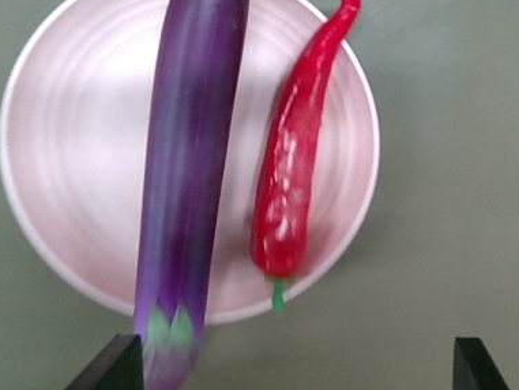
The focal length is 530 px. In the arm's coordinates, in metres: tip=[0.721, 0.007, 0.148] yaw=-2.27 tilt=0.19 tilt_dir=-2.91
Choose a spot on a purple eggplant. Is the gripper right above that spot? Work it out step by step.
Purple eggplant: at (187, 169)
Spot straight below the gripper: (279, 220)
Offset right in the picture ≈ -0.042 m
Offset up in the picture ≈ 0.035 m
Picture right, in the arm's axes = (cos(yaw), sin(yaw)) = (cos(-2.27), sin(-2.27)) = (-0.644, -0.765)
Picture up, in the arm's axes = (-sin(yaw), cos(yaw)) = (0.765, -0.644)
Move = offset right × picture right + offset up × picture up = -0.042 × (-0.644, -0.765) + 0.035 × (0.765, -0.644) = (0.054, 0.010) m
Target = tip + move = (0.721, 0.007) + (0.054, 0.010) = (0.775, 0.017) m
Distance to move = √(0.054² + 0.010²) = 0.055 m
Lined up (within 0.02 m)? 0.055 ≥ 0.02, so no
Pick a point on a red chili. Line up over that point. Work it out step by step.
Red chili: at (294, 169)
Spot straight below the gripper: (279, 220)
Offset right in the picture ≈ 0.010 m
Offset up in the picture ≈ 0.027 m
Picture right, in the arm's axes = (cos(yaw), sin(yaw)) = (cos(-2.27), sin(-2.27)) = (-0.644, -0.765)
Picture up, in the arm's axes = (-sin(yaw), cos(yaw)) = (0.765, -0.644)
Move = offset right × picture right + offset up × picture up = 0.010 × (-0.644, -0.765) + 0.027 × (0.765, -0.644) = (0.014, -0.025) m
Target = tip + move = (0.721, 0.007) + (0.014, -0.025) = (0.735, -0.018) m
Distance to move = √(0.014² + (-0.025)²) = 0.029 m
Already lined up (within 0.02 m)? 0.029 ≥ 0.02, so no
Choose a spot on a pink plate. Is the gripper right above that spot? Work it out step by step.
Pink plate: at (71, 154)
Spot straight below the gripper: (279, 220)
Offset right in the picture ≈ -0.110 m
Offset up in the picture ≈ 0.034 m
Picture right, in the arm's axes = (cos(yaw), sin(yaw)) = (cos(-2.27), sin(-2.27)) = (-0.644, -0.765)
Picture up, in the arm's axes = (-sin(yaw), cos(yaw)) = (0.765, -0.644)
Move = offset right × picture right + offset up × picture up = -0.110 × (-0.644, -0.765) + 0.034 × (0.765, -0.644) = (0.097, 0.062) m
Target = tip + move = (0.721, 0.007) + (0.097, 0.062) = (0.818, 0.069) m
Distance to move = √(0.097² + 0.062²) = 0.115 m
Lined up (within 0.02 m)? 0.115 ≥ 0.02, so no
